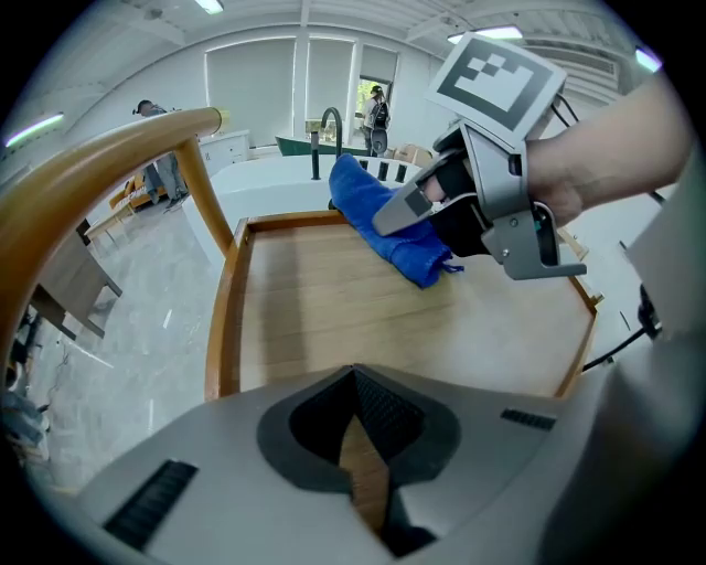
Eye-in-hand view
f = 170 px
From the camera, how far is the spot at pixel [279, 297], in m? Close to 0.137 m.
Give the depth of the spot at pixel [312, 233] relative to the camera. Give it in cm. Roughly 19.1 cm from the viewpoint.
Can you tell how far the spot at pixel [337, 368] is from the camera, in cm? I'd say 10.7 cm.
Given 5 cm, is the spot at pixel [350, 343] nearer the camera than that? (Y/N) N
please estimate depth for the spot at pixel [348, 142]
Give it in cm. I'd estimate 280.2 cm.
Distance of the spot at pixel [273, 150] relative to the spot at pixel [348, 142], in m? 1.493 m or so.
